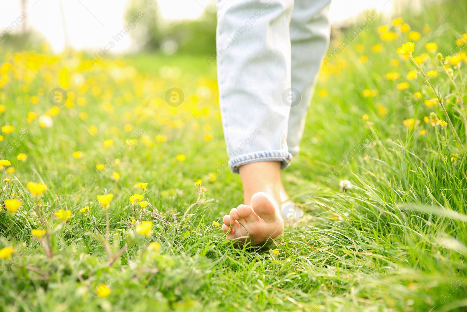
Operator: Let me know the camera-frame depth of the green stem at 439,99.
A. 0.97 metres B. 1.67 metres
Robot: A
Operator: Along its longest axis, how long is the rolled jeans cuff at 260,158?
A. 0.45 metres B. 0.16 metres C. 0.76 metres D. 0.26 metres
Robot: B
